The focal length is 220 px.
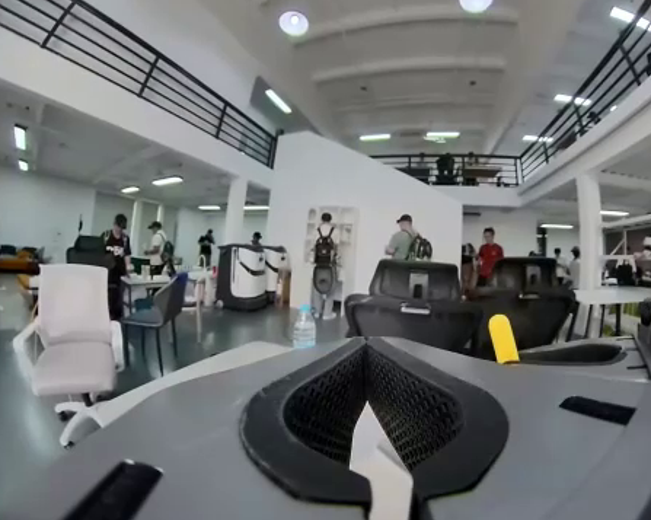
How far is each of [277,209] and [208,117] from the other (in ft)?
6.87

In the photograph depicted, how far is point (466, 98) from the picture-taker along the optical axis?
4114mm

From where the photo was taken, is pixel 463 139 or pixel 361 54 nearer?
pixel 361 54

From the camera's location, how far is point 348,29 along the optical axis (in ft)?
10.31

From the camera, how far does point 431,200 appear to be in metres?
3.33

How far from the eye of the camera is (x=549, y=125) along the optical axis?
2.40m

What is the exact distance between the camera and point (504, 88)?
127.79 inches

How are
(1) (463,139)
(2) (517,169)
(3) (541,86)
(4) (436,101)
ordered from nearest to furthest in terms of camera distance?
(3) (541,86)
(2) (517,169)
(4) (436,101)
(1) (463,139)

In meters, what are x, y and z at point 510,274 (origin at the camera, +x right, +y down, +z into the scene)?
(0.791, 0.087, 0.758)

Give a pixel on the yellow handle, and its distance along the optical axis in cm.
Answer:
(504,338), 13.1 cm

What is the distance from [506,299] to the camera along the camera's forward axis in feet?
2.49

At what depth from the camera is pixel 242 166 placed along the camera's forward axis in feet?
12.60

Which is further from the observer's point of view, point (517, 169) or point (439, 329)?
point (517, 169)

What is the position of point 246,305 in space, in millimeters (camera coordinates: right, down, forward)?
(-1247, 724, 3479)

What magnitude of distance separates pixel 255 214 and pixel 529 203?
6465 mm

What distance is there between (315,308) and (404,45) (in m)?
5.69

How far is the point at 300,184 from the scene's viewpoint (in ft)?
13.55

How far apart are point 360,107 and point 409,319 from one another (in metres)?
6.70
